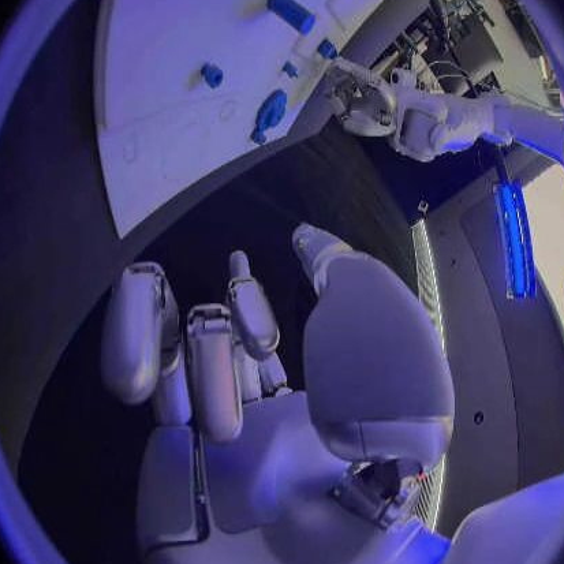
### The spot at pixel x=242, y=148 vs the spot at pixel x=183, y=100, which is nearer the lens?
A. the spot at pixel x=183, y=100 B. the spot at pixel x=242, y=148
A. the spot at pixel x=183, y=100

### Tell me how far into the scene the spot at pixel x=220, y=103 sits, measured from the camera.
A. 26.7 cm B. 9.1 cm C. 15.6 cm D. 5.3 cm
C. 15.6 cm

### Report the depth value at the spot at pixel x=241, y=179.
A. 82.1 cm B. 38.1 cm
B. 38.1 cm

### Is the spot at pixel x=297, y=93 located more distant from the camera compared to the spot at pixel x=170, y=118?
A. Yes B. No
A. Yes

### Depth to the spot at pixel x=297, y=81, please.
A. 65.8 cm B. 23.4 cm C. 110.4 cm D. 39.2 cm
B. 23.4 cm

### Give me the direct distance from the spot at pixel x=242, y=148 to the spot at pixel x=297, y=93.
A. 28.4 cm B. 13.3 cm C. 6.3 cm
B. 13.3 cm

